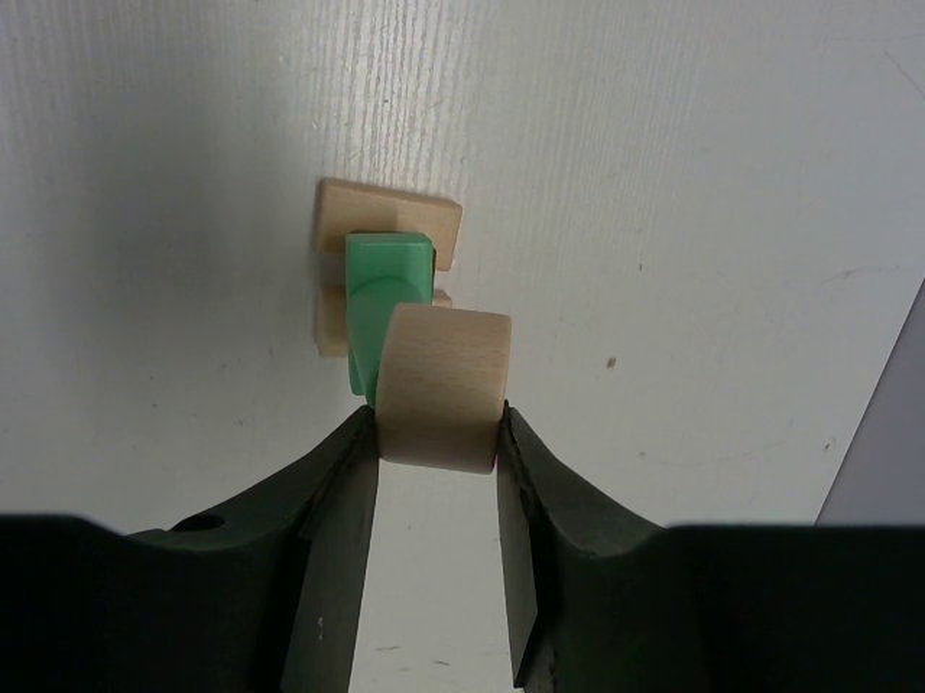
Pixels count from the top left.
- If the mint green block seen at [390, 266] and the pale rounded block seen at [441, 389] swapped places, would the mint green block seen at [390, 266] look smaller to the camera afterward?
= no
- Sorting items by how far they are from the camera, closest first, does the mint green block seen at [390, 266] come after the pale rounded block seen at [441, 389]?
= yes
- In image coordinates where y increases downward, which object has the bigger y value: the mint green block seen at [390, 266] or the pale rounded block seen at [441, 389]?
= the pale rounded block
